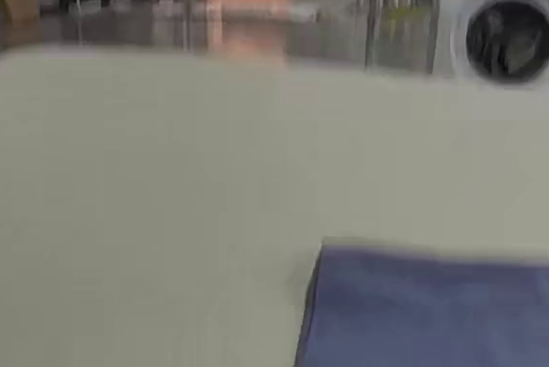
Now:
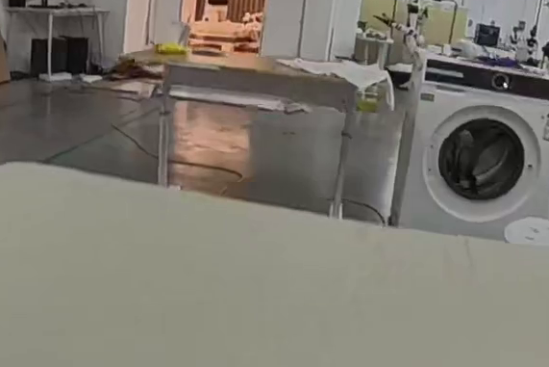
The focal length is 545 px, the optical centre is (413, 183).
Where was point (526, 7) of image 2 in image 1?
out of view
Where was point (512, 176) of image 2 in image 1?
[543, 59]
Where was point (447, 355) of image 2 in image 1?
[448, 173]
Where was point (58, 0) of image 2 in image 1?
out of view
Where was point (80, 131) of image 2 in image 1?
hidden
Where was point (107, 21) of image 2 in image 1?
out of view
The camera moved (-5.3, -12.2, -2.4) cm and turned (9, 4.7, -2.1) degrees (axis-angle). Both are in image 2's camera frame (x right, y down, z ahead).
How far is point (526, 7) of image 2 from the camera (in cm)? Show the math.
In image 1: out of view, so can't triangulate
Estimated depth ≈ 777.5 cm
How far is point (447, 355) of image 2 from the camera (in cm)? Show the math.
In image 1: (448, 173)
Lens distortion: too large to triangulate
Estimated depth ≈ 63.8 cm
